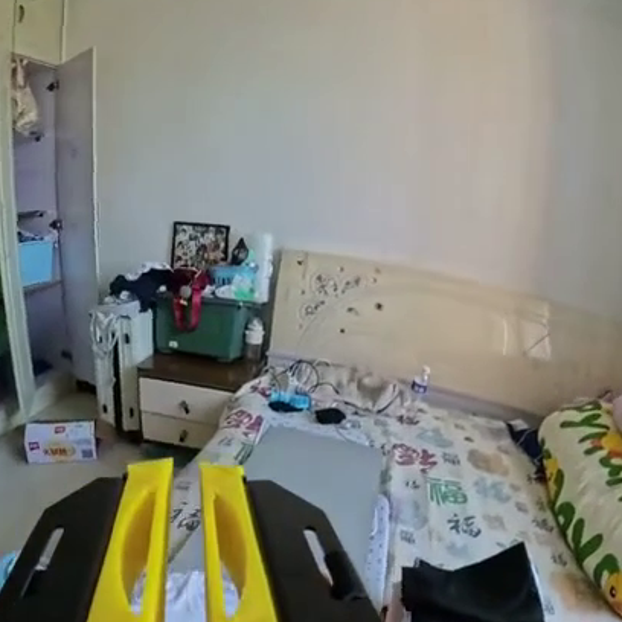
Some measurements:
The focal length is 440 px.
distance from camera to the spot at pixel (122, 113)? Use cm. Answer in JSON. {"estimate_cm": 354.9}
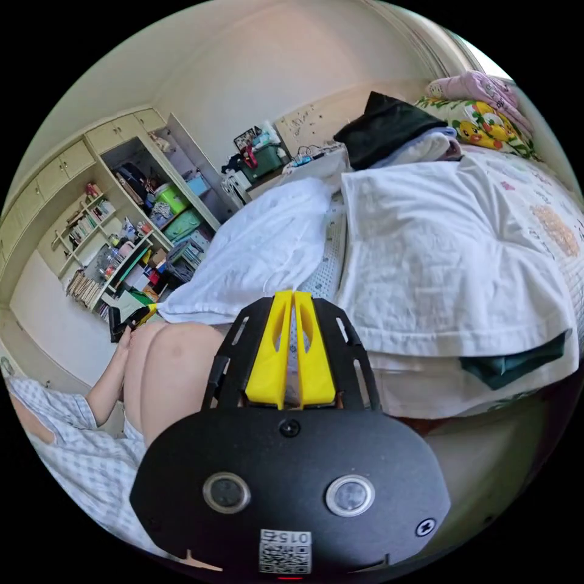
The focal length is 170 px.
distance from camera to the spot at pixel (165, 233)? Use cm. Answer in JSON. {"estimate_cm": 270.1}
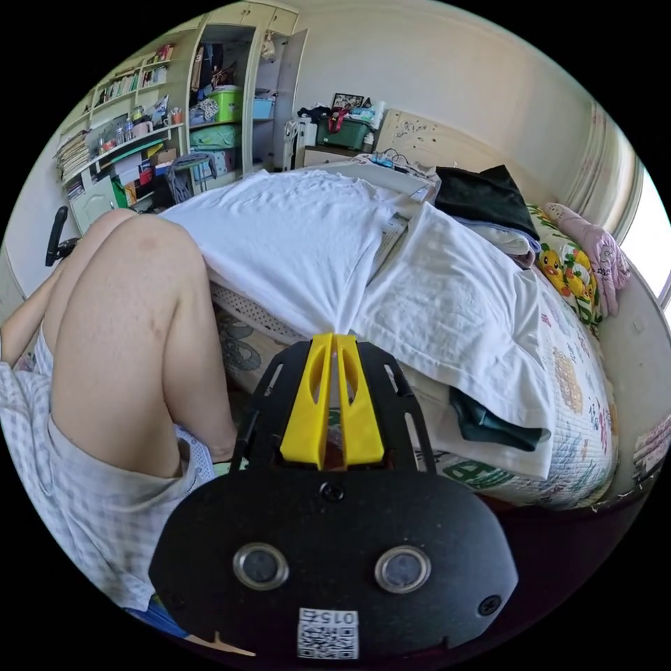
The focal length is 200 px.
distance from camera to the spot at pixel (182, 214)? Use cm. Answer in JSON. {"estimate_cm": 56.2}
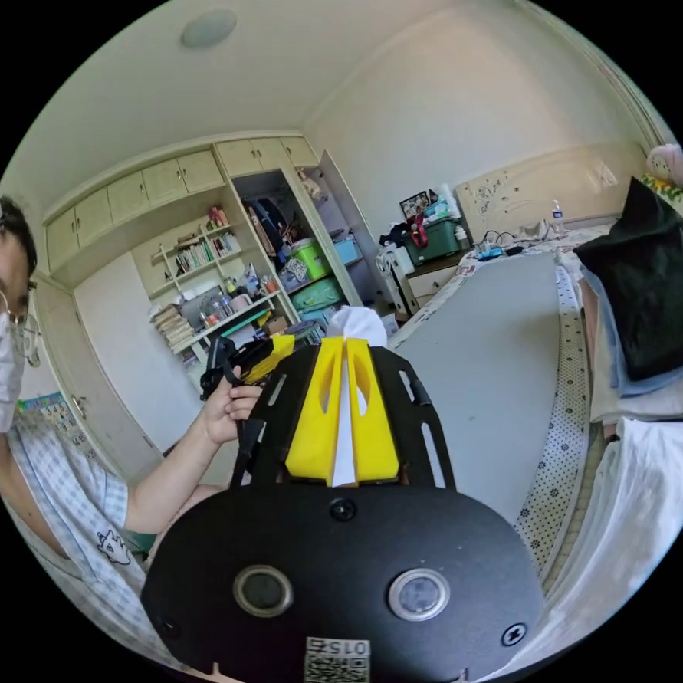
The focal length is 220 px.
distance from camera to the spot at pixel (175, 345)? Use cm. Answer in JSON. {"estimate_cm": 247.8}
